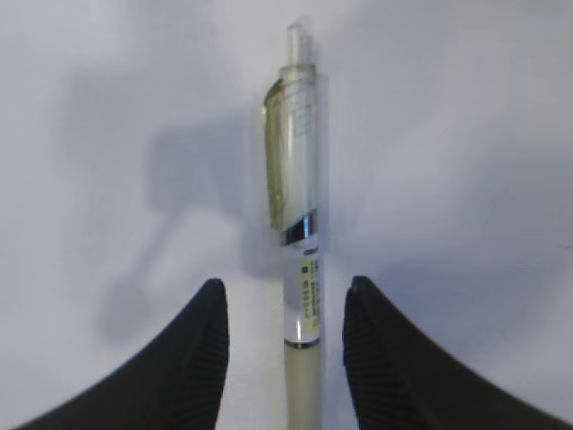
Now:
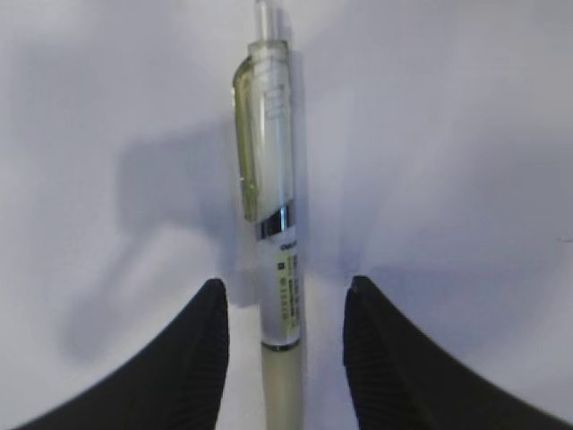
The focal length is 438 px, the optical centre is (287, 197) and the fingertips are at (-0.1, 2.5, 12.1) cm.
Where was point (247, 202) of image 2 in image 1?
[274, 212]
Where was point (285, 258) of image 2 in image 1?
[308, 262]
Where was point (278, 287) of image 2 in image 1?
[301, 289]
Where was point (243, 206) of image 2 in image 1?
[269, 214]
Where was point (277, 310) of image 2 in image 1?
[300, 310]
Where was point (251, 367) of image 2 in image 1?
[275, 363]
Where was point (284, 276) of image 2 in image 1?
[307, 279]
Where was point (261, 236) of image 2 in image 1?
[286, 243]
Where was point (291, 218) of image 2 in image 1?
[314, 226]
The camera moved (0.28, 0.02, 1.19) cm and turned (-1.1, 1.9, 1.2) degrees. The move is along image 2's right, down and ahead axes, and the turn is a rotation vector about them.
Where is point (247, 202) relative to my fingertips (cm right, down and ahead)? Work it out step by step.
Match in image 1: (274, 212)
Lens distortion: small
Without the rotation = (274, 212) rotated by (1.1, -1.9, -1.2) degrees = (260, 204)
Parallax in x = 260 - 247 = 13 px
Pixels from centre = 260 - 287 = -27 px
Depth = (focal length * move right - pixels from centre * move ahead) / parallax = (438 * 0.28 - (-27) * 1.19) / 13 = (122.64 - (-32.13)) / 13 = 154.77 / 13 = 11.9 cm
Right of the camera = (x - centre x) * depth / focal length = (247 - 287) * 11.9 / 438 = -1.1 cm
Down from the camera = (y - centre y) * depth / focal length = (202 - 197) * 11.9 / 438 = 0.1 cm
From the fingertips = (right, down, depth) - fingertips = (-1.1, 0.1, 11.9) - (-0.1, 2.5, 12.1) = (-1.0, -2.4, -0.2) cm
Is that point where the fingertips would close? no
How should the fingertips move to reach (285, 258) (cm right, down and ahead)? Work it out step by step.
Match in image 1: (308, 262)
Lens distortion: small, but the shift is too small to rely on once the turn is undone
Depth ~ 12.3 cm
Right of the camera = (x - centre x) * depth / focal length = (285 - 287) * 12.3 / 438 = -0.1 cm
Down from the camera = (y - centre y) * depth / focal length = (258 - 197) * 12.3 / 438 = 1.7 cm
From the fingertips = (right, down, depth) - fingertips = (-0.1, 1.7, 12.3) - (-0.1, 2.5, 12.1) = (0.0, -0.8, 0.2) cm
Is that point where the fingertips would close? maybe
